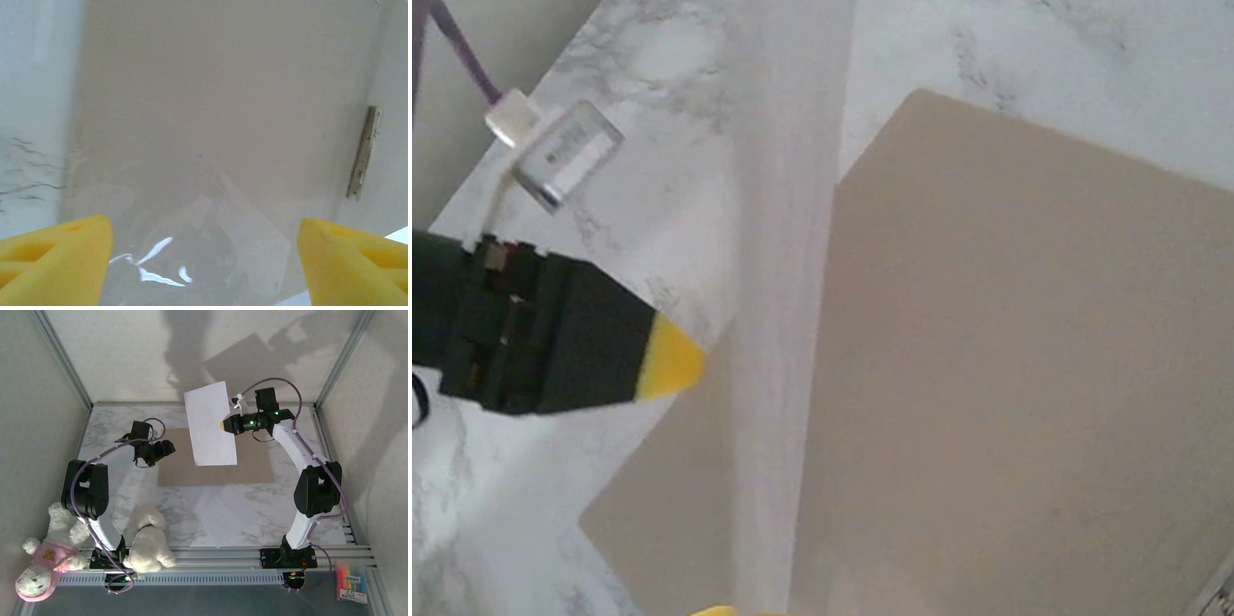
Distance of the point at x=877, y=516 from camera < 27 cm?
Nope.

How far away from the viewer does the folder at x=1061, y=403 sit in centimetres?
33.0

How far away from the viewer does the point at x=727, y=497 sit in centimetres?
38.8

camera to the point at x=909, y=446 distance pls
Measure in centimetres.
35.3

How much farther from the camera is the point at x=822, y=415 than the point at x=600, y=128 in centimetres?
6.6

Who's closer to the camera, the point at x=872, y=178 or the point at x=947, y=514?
point at x=947, y=514

